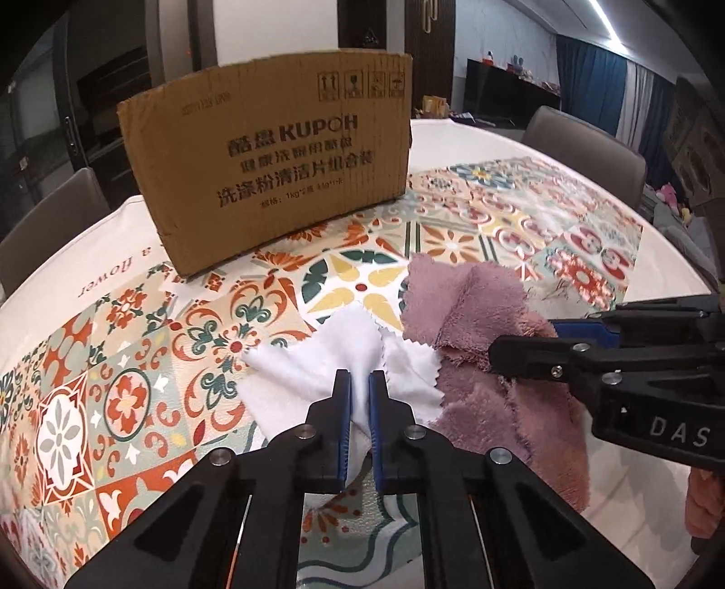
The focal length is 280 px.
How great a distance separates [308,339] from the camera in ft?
0.49

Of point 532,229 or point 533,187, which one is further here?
point 533,187

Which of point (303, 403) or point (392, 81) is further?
point (392, 81)

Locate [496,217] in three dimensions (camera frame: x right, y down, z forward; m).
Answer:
(0.144, -0.096, 0.256)

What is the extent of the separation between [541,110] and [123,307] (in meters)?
0.96

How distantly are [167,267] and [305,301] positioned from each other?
5.95 inches

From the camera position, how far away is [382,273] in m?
0.20

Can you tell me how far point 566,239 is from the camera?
0.779 feet

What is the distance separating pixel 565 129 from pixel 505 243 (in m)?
0.63

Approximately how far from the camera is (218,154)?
147mm

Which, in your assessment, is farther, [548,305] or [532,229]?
[532,229]

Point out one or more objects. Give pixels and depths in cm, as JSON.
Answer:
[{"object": "white cloth", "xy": [349, 359], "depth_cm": 13.0}]

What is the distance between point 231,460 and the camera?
0.206 ft

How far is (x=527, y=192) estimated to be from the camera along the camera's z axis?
31.3cm

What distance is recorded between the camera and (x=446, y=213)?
257 millimetres

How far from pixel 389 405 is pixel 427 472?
34 mm

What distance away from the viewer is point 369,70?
15.5 centimetres

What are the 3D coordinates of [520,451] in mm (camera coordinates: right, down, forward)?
(66, 59, 89)
